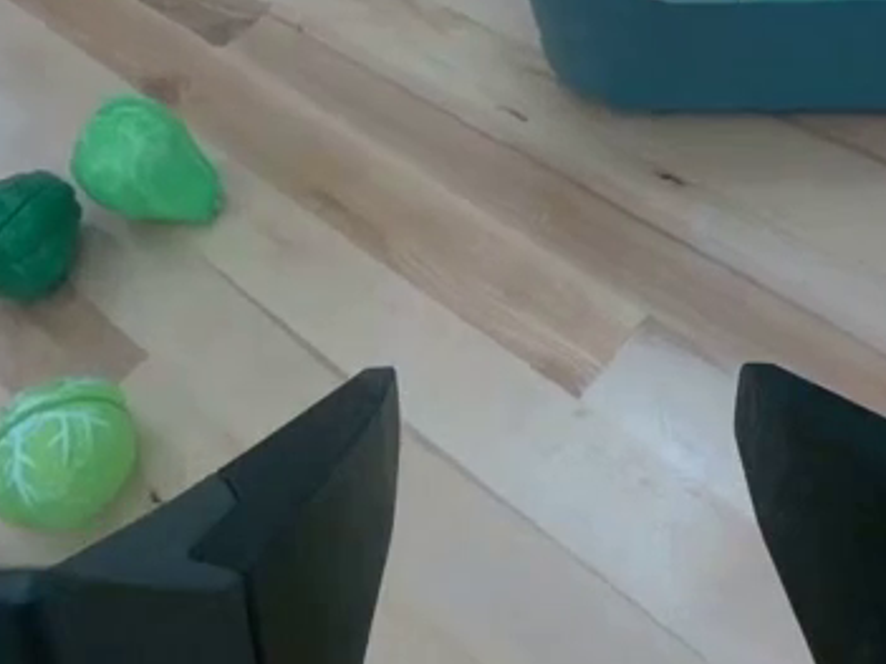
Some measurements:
Rotating the picture 90 degrees counterclockwise, which would sit farther left, the light green toy seen at <61, 448> or the dark green broccoli-like toy seen at <11, 225>?
The dark green broccoli-like toy.

Is the dark green broccoli-like toy seen at <11, 225> closer to the left or right edge of the photo?
Left.

Suppose someone pokes the light green toy seen at <61, 448> so it slides left in the picture; does it go toward the centre or away from the centre of the frame?
Away from the centre.

Scanning this image left to right, as in English, would you reach the dark green broccoli-like toy seen at <11, 225> after or before the centre?
Before.

